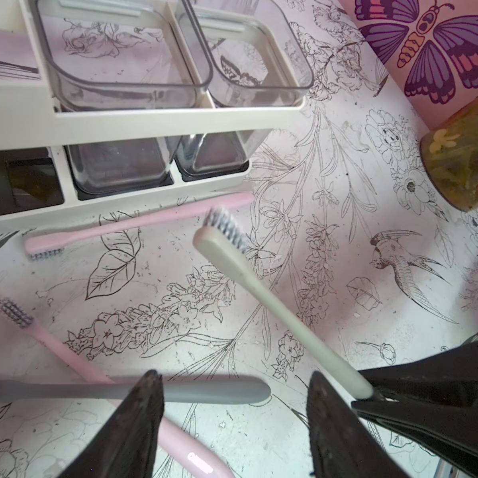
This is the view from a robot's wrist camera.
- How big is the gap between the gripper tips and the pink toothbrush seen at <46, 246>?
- 15.2 centimetres
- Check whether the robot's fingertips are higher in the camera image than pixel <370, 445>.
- yes
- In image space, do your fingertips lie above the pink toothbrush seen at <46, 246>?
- no
